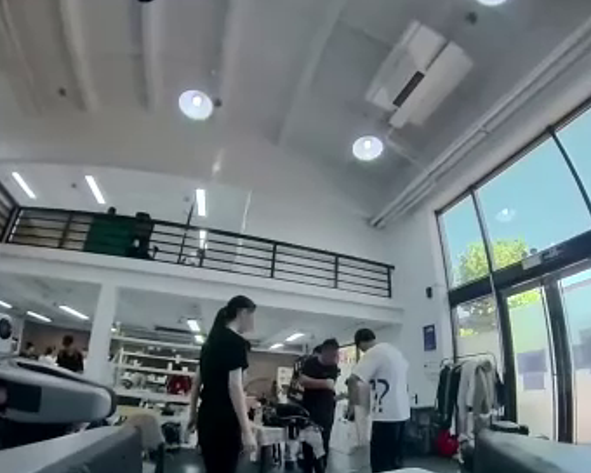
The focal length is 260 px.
**Question:** Less than 8 ft between the lens and pixel (65, 258)?
**Answer:** no

**Question:** Say the depth of pixel (371, 240). A rough figure will do.
**Answer:** Close to 21 ft.

**Question:** Which one is farther, camera-wise: pixel (96, 289) or pixel (397, 400)?
**Answer:** That would be pixel (96, 289).

**Question:** From where the camera sits, does pixel (428, 80) lie nearer than pixel (463, 254)?
**Answer:** yes

**Question:** I want to know how far pixel (456, 119) is from the camera. A rough figure will do.
**Answer:** Close to 16 ft.

**Question:** How far is pixel (456, 119) from pixel (65, 258)? A rough figure will do.
**Answer:** Best guess: 25 ft.

